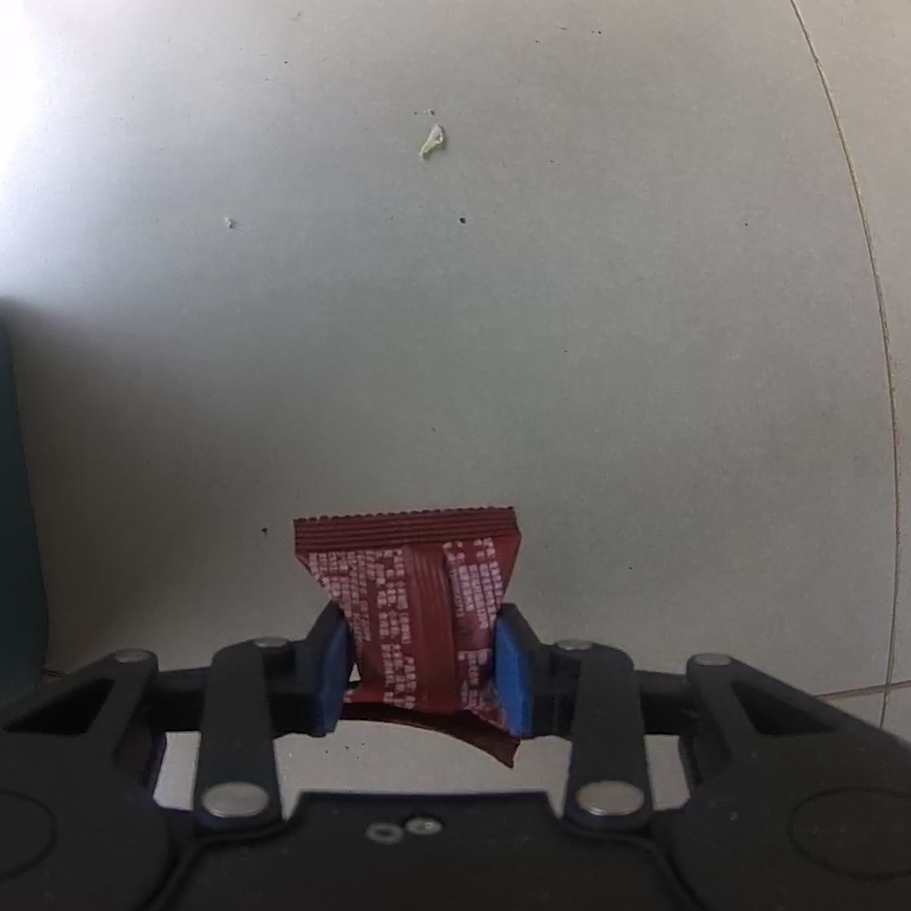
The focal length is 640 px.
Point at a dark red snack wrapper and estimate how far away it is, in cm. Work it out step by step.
Location: (414, 596)
Edge pixels: (391, 707), (409, 513)
Apparent span = sqrt((409 - 391)^2 + (707 - 513)^2) = 195 px
Physical span: about 3.8 cm
Depth = focal length * physical span / apparent span = 640 * 3.8 / 195 = 12.5 cm
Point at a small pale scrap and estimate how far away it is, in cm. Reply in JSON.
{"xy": [433, 141], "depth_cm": 19.5}
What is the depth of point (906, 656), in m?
0.172
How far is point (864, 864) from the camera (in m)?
0.040
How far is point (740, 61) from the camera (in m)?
0.192
